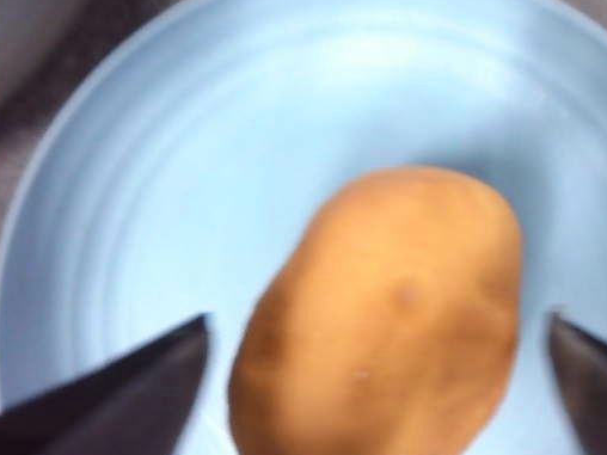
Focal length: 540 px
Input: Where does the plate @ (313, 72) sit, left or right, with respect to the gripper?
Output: Left, I think.
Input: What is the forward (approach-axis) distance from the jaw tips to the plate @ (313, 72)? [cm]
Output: Roughly 5.6 centimetres.
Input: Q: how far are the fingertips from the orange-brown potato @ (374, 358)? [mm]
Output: Roughly 29 millimetres.
